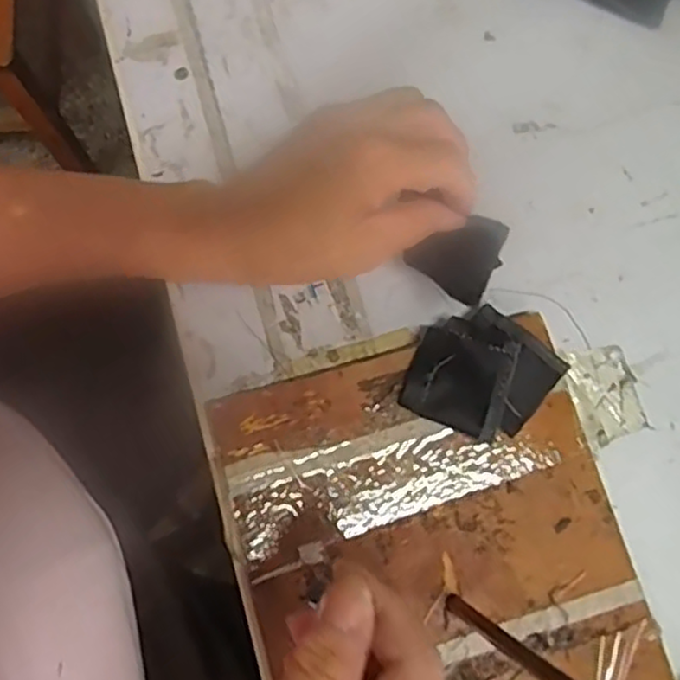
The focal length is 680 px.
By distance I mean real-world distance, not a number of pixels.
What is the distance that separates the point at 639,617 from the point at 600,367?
0.389 ft

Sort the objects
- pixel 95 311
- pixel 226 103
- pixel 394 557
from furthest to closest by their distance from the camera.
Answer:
pixel 95 311
pixel 226 103
pixel 394 557

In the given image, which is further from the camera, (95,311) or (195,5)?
(95,311)

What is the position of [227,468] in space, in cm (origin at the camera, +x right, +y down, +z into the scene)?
(-5.5, 6.1, 34.0)

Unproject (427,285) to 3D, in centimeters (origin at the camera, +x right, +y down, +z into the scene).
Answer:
(4.7, -3.0, 37.1)

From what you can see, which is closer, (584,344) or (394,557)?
(394,557)

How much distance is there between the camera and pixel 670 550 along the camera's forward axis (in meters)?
0.372

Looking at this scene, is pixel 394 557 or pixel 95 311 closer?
pixel 394 557

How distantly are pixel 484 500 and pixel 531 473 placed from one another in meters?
0.027

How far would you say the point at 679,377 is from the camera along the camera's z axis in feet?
1.250

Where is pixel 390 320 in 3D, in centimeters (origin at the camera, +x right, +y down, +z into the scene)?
(2.7, -1.1, 36.9)

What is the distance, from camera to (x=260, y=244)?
0.892ft

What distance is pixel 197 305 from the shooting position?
0.359m

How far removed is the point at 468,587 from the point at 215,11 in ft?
1.110

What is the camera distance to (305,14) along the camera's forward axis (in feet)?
1.277

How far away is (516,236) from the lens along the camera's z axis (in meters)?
0.384

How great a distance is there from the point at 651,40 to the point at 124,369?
651 mm

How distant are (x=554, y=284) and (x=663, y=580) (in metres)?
0.156

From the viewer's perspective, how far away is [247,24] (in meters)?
0.384

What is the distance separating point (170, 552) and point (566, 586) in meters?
0.541

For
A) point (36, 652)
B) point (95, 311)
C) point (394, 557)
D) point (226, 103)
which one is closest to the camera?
point (36, 652)

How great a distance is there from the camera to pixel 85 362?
0.817m

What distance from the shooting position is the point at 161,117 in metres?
0.373
